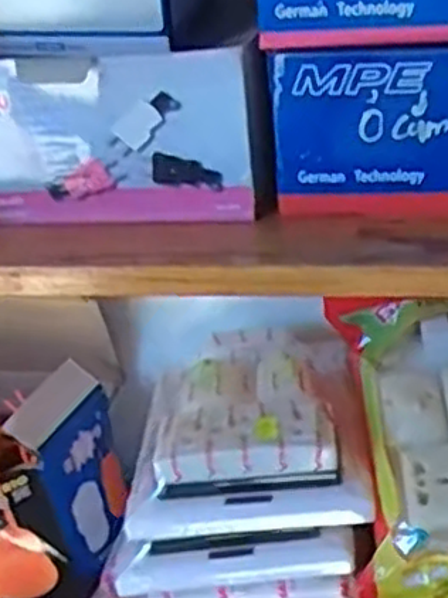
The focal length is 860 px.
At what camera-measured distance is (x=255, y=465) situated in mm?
474

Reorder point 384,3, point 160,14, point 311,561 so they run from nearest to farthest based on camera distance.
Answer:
point 384,3, point 160,14, point 311,561

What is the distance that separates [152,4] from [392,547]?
0.990ft

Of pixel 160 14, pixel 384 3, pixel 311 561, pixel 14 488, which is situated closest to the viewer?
pixel 384 3

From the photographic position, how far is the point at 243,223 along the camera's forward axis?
45.3 centimetres

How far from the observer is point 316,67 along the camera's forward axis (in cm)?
41.0

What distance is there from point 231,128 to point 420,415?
20.1cm

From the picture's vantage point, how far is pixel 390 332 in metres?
0.555

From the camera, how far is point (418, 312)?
0.542 m

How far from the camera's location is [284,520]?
19.21 inches

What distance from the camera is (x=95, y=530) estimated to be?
628mm

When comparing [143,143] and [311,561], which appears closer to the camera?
[143,143]

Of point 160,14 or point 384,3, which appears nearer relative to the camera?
point 384,3

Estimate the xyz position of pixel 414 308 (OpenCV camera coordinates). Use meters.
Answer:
(0.122, 0.006, 0.545)

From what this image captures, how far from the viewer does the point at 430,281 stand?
0.384 metres

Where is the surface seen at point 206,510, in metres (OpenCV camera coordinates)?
(-0.010, 0.121, 0.491)

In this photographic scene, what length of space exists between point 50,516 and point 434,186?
345 mm

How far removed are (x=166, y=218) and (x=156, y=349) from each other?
8.62 inches

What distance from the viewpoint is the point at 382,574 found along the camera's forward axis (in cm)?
44.9

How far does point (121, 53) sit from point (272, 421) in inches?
8.52

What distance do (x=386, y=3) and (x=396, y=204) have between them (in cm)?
10.0

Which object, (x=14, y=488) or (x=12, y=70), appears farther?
(x=14, y=488)

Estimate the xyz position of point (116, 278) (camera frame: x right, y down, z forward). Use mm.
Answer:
(-51, -10, 417)
